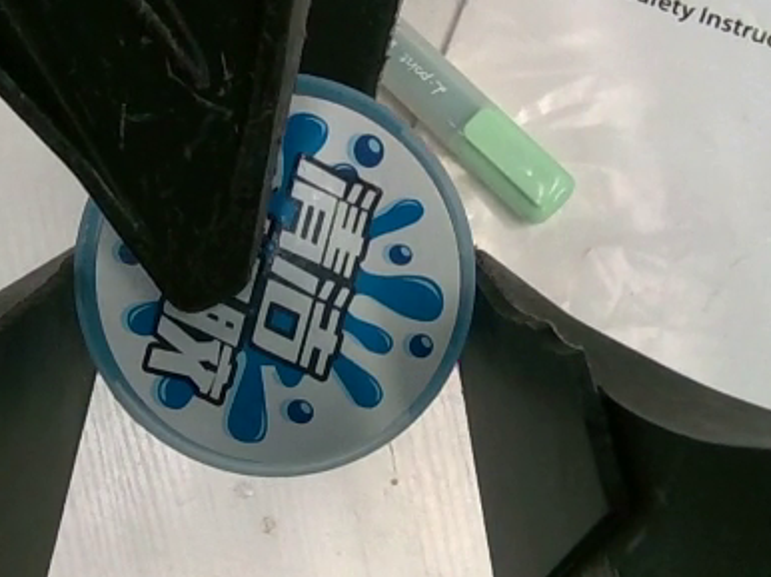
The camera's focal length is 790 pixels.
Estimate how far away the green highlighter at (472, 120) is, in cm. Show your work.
True size ≈ 2.2 cm
Opposite edges: (447, 147), (490, 102)
Size in the image = √((490 - 447)² + (147 - 102)²) = 62 px
Distance = focal length × true size / size in the image = 790 × 2.2 / 62 = 28.0 cm
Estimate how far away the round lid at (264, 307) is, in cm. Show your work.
True size ≈ 6.2 cm
Opposite edges: (116, 396), (454, 194)
Size in the image = √((454 - 116)² + (396 - 194)²) = 394 px
Distance = focal length × true size / size in the image = 790 × 6.2 / 394 = 12.4 cm
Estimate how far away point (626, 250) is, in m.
0.294
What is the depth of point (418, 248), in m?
0.120
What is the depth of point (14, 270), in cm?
29.4
